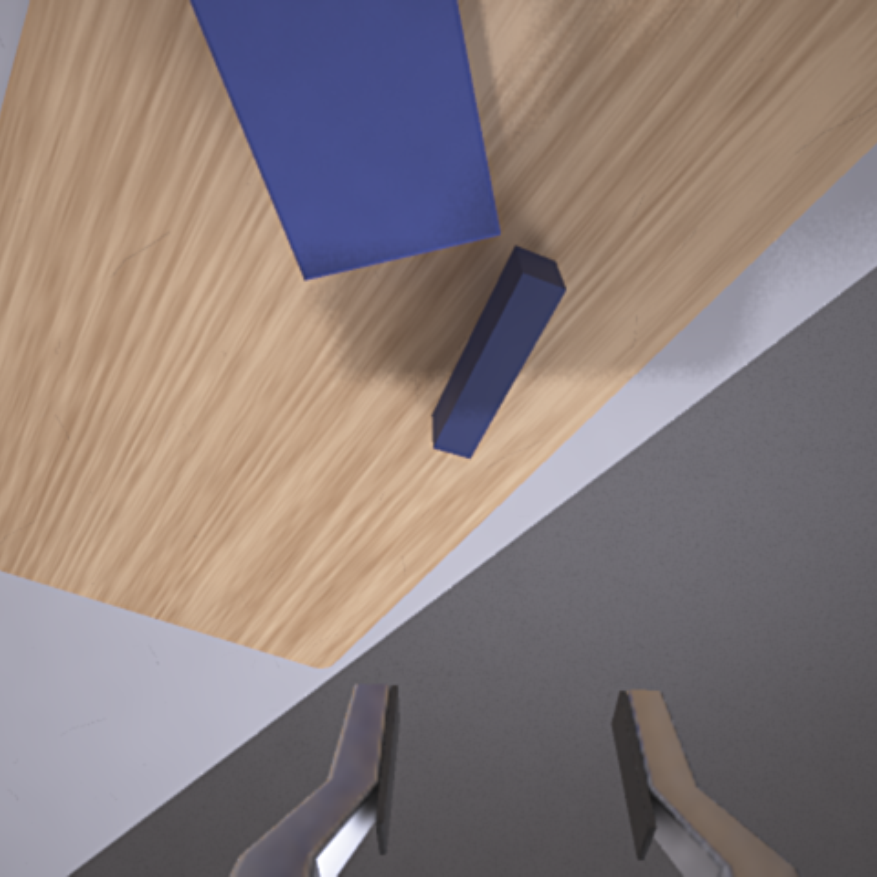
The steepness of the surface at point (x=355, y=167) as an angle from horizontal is 0 degrees.
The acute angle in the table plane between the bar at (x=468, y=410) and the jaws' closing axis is 68 degrees.
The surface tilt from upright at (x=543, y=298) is 90 degrees.
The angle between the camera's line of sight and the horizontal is 50 degrees.
